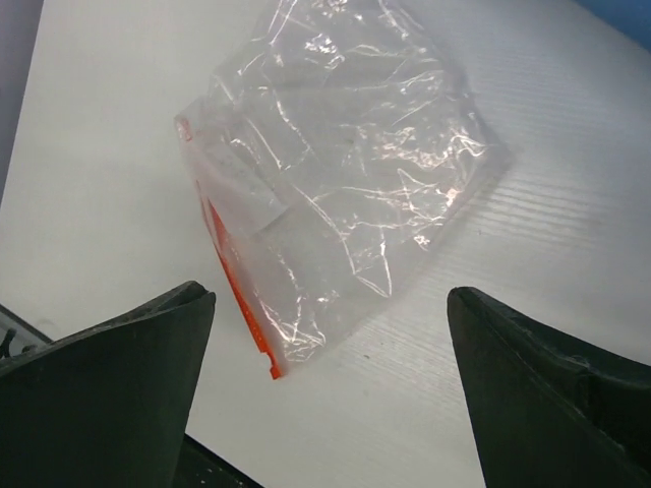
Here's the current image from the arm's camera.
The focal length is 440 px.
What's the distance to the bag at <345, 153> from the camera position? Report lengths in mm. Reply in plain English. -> In this image, the depth of the bag at <345, 153> is roughly 355 millimetres.
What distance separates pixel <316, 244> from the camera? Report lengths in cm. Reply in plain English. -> Pixel <316, 244> has a depth from the camera of 36.4 centimetres.
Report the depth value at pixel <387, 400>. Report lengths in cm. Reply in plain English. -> From where the picture was taken, pixel <387, 400> is about 33.0 centimetres away.
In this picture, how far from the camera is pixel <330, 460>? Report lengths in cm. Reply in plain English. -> The range from the camera to pixel <330, 460> is 35.2 centimetres.
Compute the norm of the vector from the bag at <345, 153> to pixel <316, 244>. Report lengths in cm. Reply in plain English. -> The Euclidean distance from the bag at <345, 153> to pixel <316, 244> measures 7.8 centimetres.
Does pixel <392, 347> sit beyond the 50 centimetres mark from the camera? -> No
